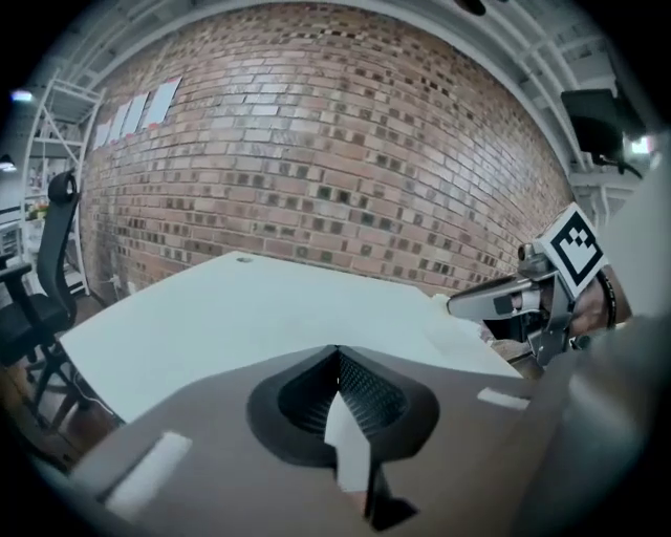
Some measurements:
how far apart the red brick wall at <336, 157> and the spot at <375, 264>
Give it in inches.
About 18in
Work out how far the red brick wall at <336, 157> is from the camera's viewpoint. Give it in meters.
About 0.53m
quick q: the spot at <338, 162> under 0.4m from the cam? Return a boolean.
False
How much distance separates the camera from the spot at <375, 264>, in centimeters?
About 65cm
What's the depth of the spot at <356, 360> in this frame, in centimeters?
About 8cm
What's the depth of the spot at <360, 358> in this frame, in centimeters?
About 9cm
